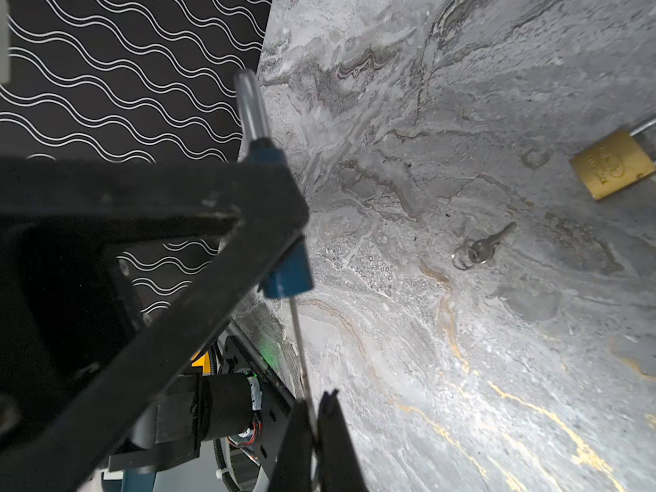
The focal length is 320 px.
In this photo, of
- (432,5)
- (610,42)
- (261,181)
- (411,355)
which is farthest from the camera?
(432,5)

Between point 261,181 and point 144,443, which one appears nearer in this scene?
point 261,181

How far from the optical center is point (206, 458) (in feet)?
1.556

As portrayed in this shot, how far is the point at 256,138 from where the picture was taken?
0.259 feet

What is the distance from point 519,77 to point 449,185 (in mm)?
74

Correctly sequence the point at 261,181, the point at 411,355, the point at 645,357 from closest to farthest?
the point at 261,181 < the point at 645,357 < the point at 411,355

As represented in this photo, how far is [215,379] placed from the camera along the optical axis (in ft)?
1.170

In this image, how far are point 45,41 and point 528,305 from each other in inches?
24.78

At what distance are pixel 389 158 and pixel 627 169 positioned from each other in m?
0.156

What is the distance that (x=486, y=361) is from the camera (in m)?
0.198

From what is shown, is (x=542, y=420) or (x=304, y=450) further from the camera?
(x=542, y=420)

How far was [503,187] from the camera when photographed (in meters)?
0.202

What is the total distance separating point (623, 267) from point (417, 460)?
16.6 cm

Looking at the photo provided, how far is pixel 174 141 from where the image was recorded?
539 mm

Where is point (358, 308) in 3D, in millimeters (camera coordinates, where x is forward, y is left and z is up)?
(283, -26, -52)

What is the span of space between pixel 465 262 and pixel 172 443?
0.292m

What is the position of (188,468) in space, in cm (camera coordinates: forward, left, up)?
(52.2, 23.0, -34.1)

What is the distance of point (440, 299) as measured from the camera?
0.740ft

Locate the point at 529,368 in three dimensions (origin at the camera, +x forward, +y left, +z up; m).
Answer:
(0.180, -0.110, -0.063)

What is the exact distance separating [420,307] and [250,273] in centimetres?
19.3

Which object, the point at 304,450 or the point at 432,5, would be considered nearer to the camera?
the point at 304,450

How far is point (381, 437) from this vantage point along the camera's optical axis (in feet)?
0.816

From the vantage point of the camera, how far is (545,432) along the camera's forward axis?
17.2 cm
